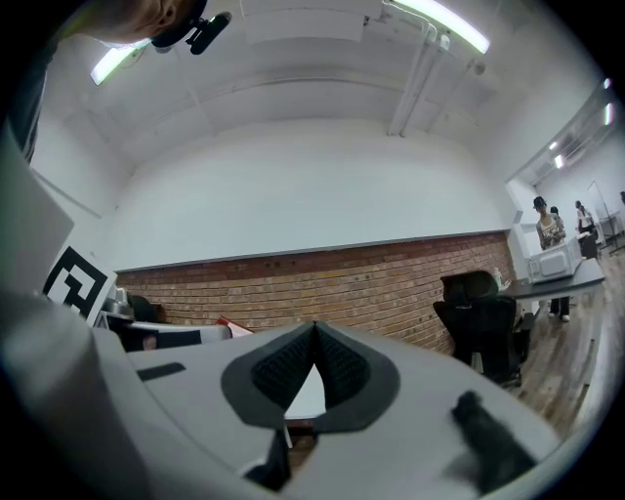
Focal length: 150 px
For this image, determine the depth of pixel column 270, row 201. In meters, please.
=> Close to 1.10 m.
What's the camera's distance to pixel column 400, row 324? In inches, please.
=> I'd say 38 in.
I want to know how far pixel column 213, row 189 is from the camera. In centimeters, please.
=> Roughly 114 cm.
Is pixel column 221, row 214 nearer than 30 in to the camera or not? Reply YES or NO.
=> NO
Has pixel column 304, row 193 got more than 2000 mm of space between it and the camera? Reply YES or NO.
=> NO
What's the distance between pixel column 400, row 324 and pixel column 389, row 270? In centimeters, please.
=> roughly 43 cm
